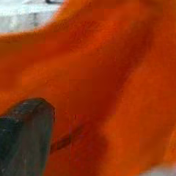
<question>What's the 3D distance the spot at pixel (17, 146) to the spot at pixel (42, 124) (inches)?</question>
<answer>Straight line: 0.8 inches.</answer>
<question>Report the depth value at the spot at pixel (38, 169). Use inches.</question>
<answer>3.3 inches, roughly.</answer>
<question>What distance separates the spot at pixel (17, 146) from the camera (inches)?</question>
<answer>I'd say 2.7 inches.</answer>
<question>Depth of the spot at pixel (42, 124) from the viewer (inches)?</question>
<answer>It's roughly 3.5 inches from the lens.</answer>
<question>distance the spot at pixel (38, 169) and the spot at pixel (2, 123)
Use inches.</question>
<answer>Straight line: 0.7 inches.</answer>
